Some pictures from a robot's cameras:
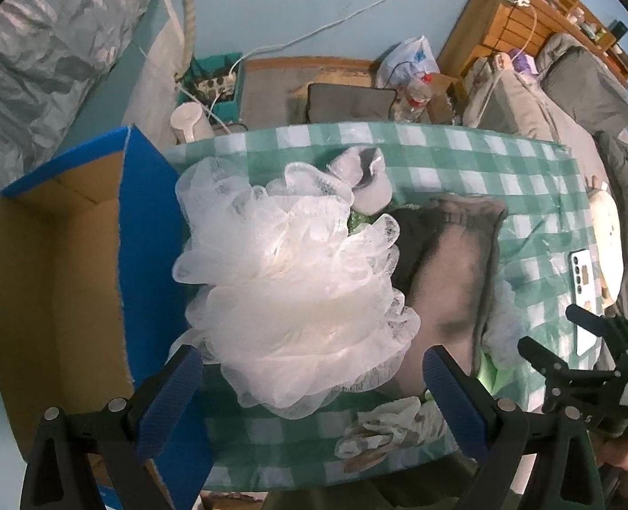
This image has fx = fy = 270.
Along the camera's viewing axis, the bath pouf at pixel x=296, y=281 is 14 cm out.
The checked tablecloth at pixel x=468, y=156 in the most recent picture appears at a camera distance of 28 cm.
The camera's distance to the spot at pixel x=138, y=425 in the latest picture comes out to 6 cm.
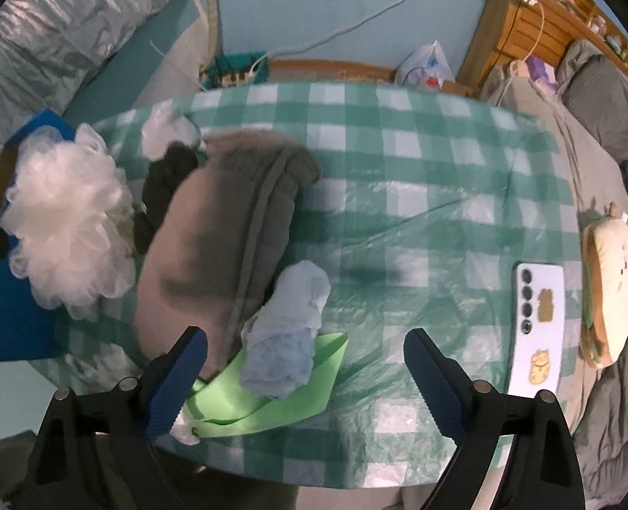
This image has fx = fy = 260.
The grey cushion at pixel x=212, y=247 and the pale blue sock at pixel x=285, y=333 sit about 7 cm from each other.
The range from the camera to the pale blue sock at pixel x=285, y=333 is 15 cm.
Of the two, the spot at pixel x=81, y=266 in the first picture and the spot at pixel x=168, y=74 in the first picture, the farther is the spot at pixel x=168, y=74 in the first picture.
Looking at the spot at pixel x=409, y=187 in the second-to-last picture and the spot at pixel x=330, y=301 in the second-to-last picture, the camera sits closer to the spot at pixel x=330, y=301 in the second-to-last picture.
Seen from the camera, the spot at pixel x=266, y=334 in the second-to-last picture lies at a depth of 14 cm.
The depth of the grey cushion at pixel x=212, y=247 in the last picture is 16 cm.
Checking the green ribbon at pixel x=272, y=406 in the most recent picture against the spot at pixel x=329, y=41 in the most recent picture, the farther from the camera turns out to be the spot at pixel x=329, y=41 in the most recent picture.
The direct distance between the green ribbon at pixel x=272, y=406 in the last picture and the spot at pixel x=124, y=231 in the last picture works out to 19 cm.
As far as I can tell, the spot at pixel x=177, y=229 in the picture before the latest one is 24 cm from the camera.
